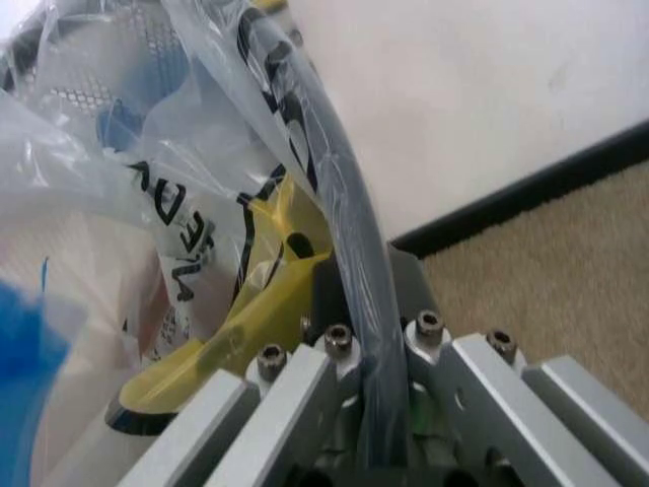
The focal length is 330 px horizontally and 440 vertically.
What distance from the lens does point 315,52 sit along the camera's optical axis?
0.394m

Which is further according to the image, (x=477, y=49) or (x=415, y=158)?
(x=415, y=158)

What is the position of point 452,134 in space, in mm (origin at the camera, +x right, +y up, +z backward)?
(181, 116, -451)

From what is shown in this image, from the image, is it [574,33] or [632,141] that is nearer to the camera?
[574,33]

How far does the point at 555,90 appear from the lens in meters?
0.422

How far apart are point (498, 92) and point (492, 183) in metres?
0.108

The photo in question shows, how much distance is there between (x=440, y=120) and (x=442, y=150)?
36 mm

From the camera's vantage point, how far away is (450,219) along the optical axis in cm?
51.8

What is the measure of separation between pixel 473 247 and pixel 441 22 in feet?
0.869

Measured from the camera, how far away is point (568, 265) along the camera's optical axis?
0.444 meters

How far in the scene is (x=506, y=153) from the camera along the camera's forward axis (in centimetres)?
46.7

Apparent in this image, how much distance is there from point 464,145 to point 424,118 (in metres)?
0.071

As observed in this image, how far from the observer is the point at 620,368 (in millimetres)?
361

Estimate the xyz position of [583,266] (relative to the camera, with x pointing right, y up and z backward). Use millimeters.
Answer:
(350, -19, -434)

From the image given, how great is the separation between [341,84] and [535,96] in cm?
25.6

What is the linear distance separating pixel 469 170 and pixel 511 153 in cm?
6.0

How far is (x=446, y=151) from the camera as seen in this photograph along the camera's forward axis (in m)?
0.464

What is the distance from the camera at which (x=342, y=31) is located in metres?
0.383

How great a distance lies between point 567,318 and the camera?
0.412m

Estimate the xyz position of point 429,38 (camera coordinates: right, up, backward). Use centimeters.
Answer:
(12.8, 18.6, -38.8)
